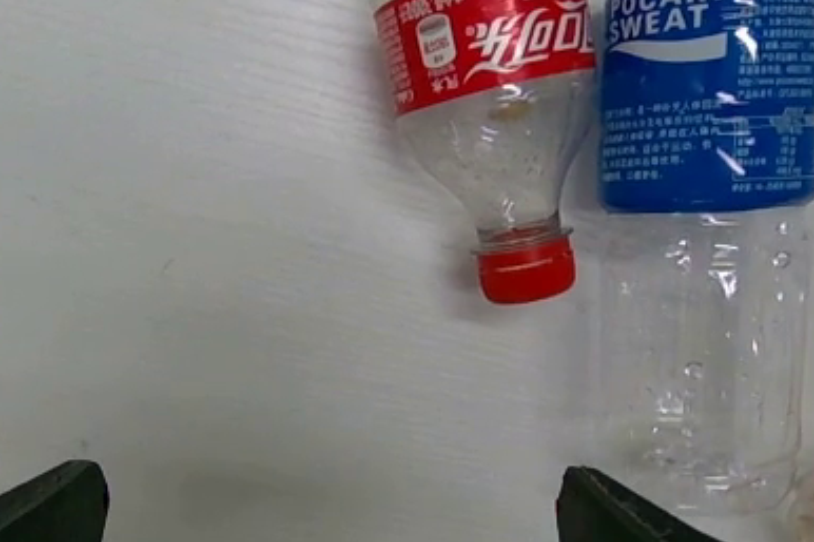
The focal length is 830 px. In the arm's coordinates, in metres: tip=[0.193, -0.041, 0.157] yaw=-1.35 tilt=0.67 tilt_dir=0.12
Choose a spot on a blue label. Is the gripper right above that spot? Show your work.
Blue label: at (718, 39)
Where the gripper would land: (313, 348)
Gap right in the picture ≈ 0.108 m
Gap up in the picture ≈ 0.093 m
Picture right, in the arm's axes = (cos(yaw), sin(yaw)) = (cos(-1.35), sin(-1.35)) = (0.219, -0.976)
Picture up, in the arm's axes = (-sin(yaw), cos(yaw)) = (0.976, 0.219)
Move = gap right * picture right + gap up * picture up = 0.108 * (0.219, -0.976) + 0.093 * (0.976, 0.219) = (0.114, -0.085) m
New position = tip + move = (0.193, -0.041) + (0.114, -0.085) = (0.307, -0.126) m
Distance to move = sqrt(0.114^2 + (-0.085)^2) = 0.142 m
Lined up (within 0.02 m)? 0.142 >= 0.02, so no
